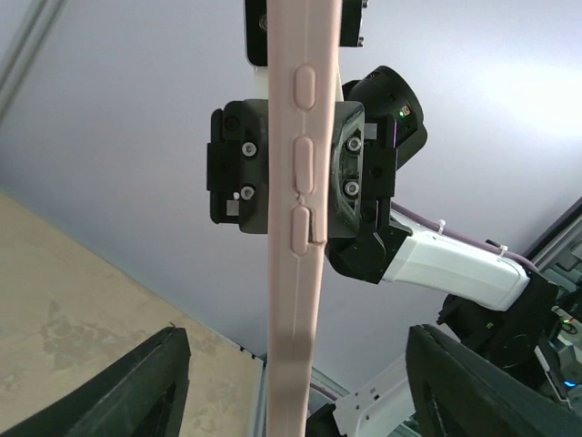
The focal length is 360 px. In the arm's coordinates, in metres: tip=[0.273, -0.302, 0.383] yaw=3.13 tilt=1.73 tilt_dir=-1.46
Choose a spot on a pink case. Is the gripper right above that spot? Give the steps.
Pink case: pixel (304, 26)
Spot straight below the gripper: below the picture
Offset right in the picture ≈ -0.041 m
Offset up in the picture ≈ -0.023 m (measured in the arm's xy plane; from this camera angle, the point appears above the landing spot)
Picture right, in the arm's axes = (cos(yaw), sin(yaw)) = (cos(3.13), sin(3.13)) = (-1.000, 0.012)
Picture up, in the arm's axes = (-sin(yaw), cos(yaw)) = (-0.012, -1.000)
Move = offset right × picture right + offset up × picture up = -0.041 × (-1.000, 0.012) + (-0.023) × (-0.012, -1.000) = (0.041, 0.023) m
Target = tip + move = (0.273, -0.302) + (0.041, 0.023) = (0.314, -0.279) m
Length of the move = √(0.041² + 0.023²) = 0.047 m
Lined up (within 0.02 m)? 0.047 ≥ 0.02, so no
